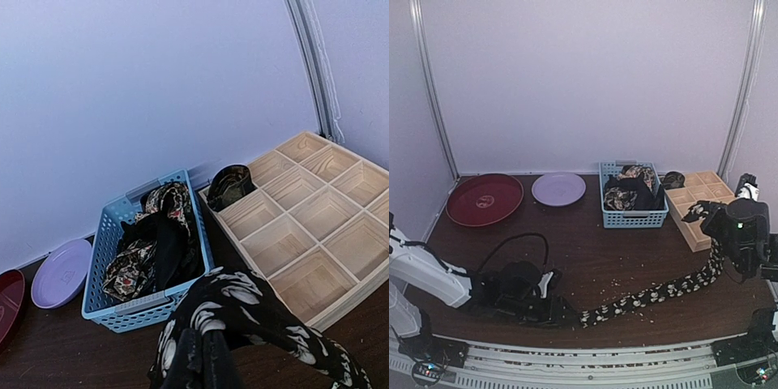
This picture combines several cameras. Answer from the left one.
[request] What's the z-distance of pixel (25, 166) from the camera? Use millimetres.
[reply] 585mm
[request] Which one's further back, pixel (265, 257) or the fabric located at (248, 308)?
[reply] pixel (265, 257)
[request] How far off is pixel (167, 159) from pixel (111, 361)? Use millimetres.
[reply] 434mm
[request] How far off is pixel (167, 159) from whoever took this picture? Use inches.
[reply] 25in
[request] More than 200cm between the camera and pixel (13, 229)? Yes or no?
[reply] no
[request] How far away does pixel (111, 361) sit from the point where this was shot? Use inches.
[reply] 15in
